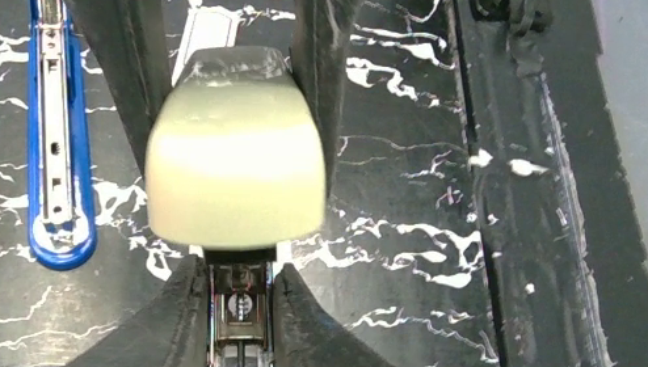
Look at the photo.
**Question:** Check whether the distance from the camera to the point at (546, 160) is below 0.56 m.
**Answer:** yes

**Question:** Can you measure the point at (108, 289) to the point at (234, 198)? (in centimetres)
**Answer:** about 24.9 cm

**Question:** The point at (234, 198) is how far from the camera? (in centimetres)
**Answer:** about 8.5 cm

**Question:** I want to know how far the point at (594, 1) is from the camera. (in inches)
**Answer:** about 21.0 in

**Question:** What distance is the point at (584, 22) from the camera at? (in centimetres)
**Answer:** about 51.6 cm

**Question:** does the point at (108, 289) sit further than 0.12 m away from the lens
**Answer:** yes

